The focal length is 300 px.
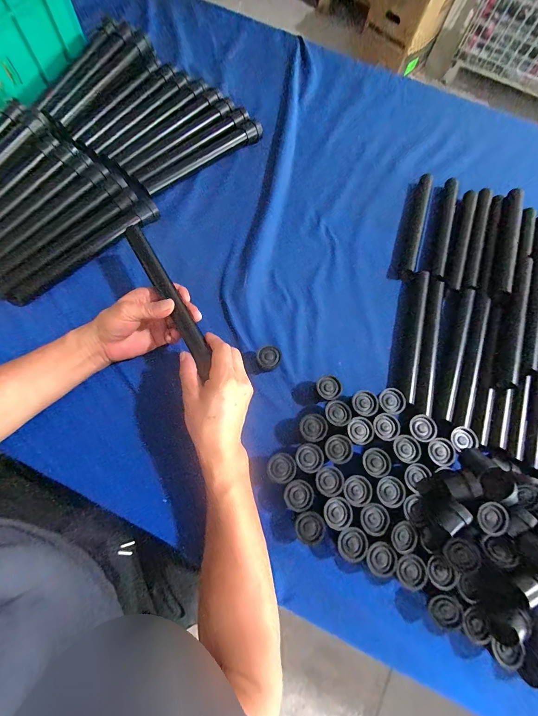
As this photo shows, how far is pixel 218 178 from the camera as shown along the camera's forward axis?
1.728 feet

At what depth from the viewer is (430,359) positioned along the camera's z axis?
435 millimetres

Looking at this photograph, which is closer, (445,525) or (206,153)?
(445,525)

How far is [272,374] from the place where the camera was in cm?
43.2

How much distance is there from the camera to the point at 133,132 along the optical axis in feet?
1.721

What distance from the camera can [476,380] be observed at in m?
0.423

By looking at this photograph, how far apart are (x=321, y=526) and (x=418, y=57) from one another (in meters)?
2.185

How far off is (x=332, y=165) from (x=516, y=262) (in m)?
0.360

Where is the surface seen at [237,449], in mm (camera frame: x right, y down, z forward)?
(-36, 105, 337)

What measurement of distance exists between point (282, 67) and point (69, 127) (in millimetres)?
458

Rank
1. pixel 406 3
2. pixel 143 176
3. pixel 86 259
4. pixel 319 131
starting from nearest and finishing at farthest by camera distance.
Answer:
pixel 86 259 → pixel 143 176 → pixel 319 131 → pixel 406 3

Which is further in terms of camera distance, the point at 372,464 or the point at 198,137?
the point at 198,137

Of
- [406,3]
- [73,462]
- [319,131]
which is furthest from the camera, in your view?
[406,3]

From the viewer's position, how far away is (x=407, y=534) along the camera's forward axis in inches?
13.86

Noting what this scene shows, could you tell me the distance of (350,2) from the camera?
1.713 meters

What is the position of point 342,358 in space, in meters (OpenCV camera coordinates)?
(0.110, 0.000, 0.445)

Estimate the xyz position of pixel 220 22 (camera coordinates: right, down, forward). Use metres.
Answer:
(-0.107, -0.749, 0.660)

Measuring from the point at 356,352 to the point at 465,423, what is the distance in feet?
0.559

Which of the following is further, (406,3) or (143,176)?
(406,3)

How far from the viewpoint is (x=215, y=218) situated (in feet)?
1.658

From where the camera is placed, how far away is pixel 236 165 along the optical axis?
1.764 feet

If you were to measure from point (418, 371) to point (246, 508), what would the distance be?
0.986ft

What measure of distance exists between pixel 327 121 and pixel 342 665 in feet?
4.666
